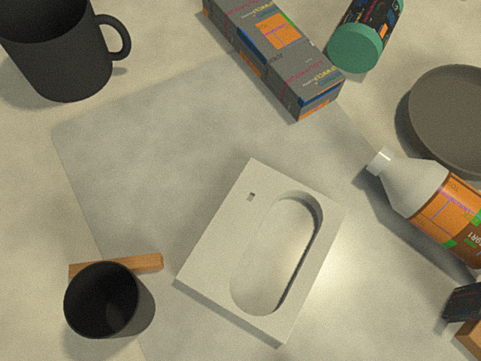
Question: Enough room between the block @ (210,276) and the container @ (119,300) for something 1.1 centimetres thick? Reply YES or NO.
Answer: YES

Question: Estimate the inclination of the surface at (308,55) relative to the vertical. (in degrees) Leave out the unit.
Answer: 90

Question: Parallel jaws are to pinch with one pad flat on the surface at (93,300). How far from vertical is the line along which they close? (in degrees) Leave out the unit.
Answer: 87

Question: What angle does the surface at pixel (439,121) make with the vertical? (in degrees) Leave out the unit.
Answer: 90

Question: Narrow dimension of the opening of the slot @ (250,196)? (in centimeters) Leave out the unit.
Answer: 0.5

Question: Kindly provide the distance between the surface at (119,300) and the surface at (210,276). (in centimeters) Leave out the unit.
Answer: 8.8

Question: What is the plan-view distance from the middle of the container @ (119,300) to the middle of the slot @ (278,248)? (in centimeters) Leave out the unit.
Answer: 14.7

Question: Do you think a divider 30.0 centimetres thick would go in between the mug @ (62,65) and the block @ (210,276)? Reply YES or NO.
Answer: NO

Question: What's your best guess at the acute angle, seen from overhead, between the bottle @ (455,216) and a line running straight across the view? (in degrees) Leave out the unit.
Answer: 41

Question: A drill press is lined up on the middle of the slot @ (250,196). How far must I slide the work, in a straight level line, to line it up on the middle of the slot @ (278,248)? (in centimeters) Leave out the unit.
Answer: 5.8

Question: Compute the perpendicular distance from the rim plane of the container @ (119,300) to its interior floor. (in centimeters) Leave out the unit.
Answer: 8.8

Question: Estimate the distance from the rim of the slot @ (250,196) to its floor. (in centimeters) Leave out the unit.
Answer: 0.4

